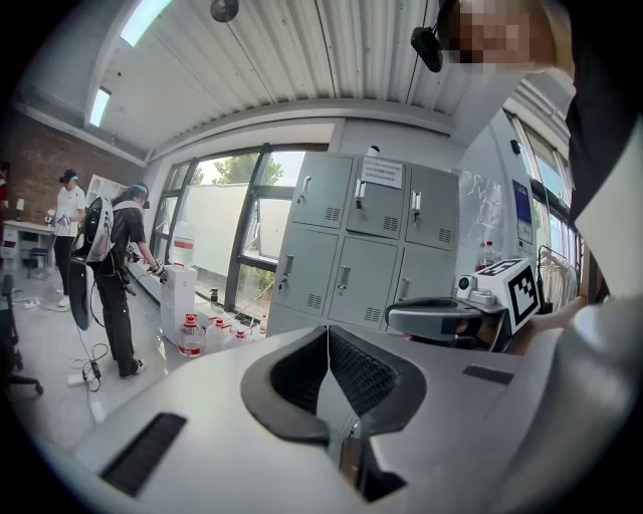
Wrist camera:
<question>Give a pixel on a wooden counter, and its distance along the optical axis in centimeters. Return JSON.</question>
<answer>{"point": null, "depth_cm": null}</answer>
